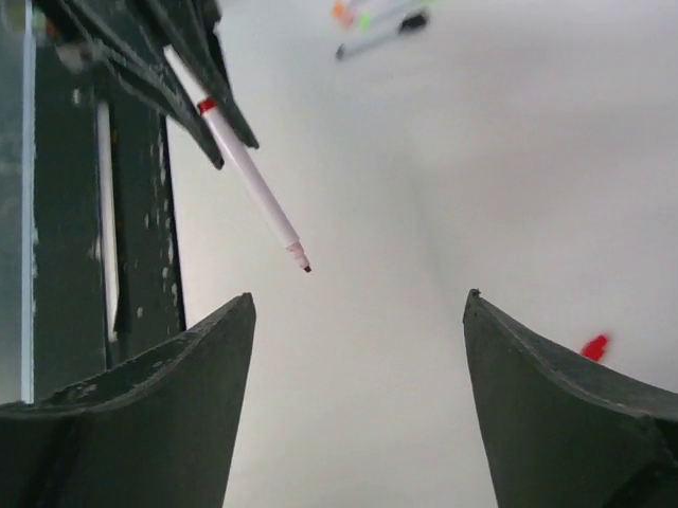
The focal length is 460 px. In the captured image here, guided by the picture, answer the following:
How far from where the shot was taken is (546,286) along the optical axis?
1.281 ft

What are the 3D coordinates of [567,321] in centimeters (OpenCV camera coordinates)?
(19.6, 5.8, 38.0)

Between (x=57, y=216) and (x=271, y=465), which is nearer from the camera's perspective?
(x=271, y=465)

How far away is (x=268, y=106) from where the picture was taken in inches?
18.00

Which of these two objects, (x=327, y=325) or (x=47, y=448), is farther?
(x=327, y=325)

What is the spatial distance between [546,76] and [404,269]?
258 millimetres

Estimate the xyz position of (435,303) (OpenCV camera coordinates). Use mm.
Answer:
(84, 42, 390)

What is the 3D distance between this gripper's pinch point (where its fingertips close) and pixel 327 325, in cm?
24.3

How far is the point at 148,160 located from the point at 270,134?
11.7 centimetres

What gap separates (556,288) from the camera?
1.279 ft

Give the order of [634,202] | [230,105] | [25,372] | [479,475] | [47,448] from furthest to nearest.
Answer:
[634,202] → [25,372] → [479,475] → [230,105] → [47,448]

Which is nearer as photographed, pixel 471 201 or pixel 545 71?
pixel 471 201

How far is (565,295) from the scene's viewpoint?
15.24 inches

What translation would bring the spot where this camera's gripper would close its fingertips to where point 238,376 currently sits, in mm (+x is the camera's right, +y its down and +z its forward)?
(-35, 18, -19)

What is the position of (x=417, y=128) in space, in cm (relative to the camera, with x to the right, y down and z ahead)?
(7.8, -12.3, 44.4)

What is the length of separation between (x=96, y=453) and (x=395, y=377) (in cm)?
32.9

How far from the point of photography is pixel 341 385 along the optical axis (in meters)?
0.372

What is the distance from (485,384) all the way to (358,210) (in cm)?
30.7

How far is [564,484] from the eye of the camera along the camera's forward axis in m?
0.076

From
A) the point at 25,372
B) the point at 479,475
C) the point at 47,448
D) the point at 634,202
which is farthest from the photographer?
the point at 634,202

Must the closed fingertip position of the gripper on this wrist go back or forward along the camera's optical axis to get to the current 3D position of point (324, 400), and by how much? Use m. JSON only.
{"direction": "forward", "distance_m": 0.220}

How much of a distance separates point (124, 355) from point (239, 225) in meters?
0.143

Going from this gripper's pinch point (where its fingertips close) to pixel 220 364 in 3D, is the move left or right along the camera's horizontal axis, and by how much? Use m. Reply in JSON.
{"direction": "left", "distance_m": 0.036}

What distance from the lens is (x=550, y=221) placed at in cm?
40.9

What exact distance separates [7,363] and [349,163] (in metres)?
0.333

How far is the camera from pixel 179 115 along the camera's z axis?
0.206 m

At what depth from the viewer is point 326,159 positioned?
0.437 meters
